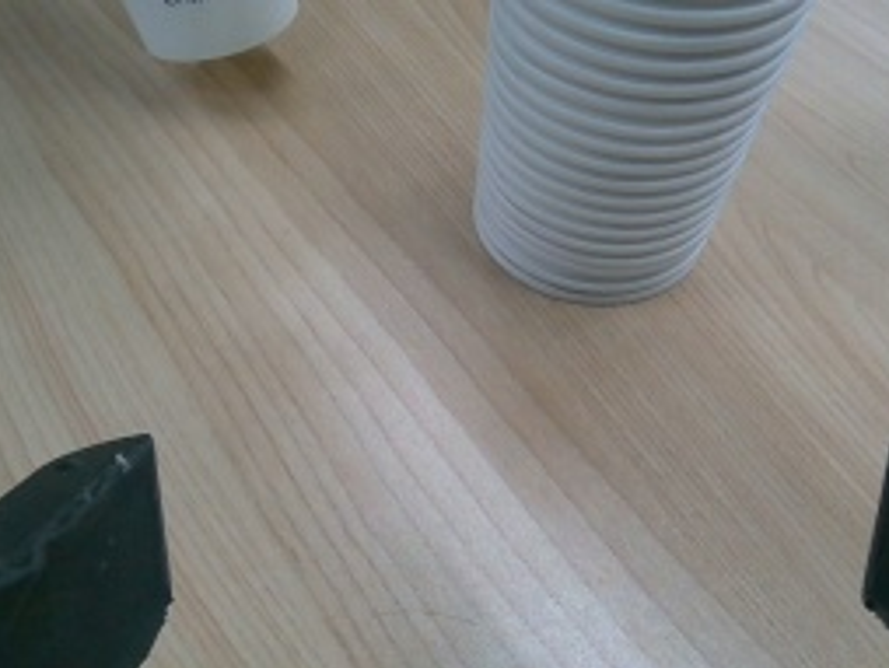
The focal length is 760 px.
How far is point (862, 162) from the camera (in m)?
0.258
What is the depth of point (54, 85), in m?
0.268
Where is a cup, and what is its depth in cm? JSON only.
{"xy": [631, 82], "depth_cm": 16.0}
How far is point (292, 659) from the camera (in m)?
0.168
